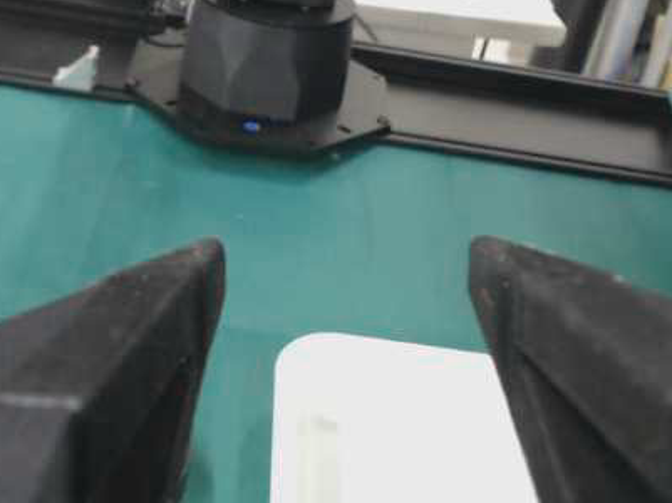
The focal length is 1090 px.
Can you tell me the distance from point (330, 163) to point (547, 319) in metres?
0.700

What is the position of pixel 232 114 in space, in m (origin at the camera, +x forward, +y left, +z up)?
(0.813, 0.078, 0.103)

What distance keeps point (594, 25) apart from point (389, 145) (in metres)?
2.484

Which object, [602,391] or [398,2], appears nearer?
[602,391]

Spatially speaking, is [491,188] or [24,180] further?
[491,188]

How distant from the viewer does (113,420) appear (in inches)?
3.88

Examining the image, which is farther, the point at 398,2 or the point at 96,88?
the point at 398,2

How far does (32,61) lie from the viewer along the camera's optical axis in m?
0.888

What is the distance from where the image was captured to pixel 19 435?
3.21 inches

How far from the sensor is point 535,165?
34.58 inches

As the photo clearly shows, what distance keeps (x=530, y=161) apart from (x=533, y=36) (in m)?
0.550

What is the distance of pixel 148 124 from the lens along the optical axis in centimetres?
81.2

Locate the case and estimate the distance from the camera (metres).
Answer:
[403,461], 0.550 metres

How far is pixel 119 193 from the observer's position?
723 millimetres

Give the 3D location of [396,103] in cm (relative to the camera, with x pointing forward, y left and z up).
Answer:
(94.9, -5.3, 12.9)

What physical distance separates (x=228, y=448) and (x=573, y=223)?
1.227 ft

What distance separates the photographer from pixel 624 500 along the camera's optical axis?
0.120 m

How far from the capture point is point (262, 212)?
73.7 cm
